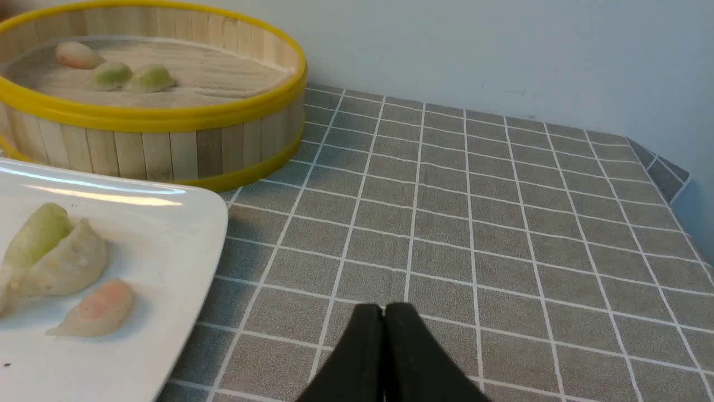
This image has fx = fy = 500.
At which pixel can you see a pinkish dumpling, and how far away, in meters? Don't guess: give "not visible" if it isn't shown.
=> (95, 315), 0.272 meters
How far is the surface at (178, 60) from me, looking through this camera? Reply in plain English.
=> Depth: 0.534 meters.
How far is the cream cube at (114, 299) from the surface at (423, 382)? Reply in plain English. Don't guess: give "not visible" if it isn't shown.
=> not visible
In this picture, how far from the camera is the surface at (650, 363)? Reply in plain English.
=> Depth: 0.294 meters.
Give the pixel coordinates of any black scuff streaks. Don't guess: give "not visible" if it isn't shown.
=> not visible
